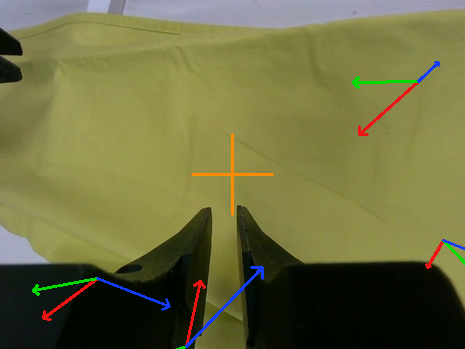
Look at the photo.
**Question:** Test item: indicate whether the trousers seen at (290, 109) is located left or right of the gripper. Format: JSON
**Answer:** {"estimate": "right"}

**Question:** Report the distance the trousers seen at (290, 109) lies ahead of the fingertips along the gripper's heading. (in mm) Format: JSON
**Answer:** {"estimate_mm": 74}

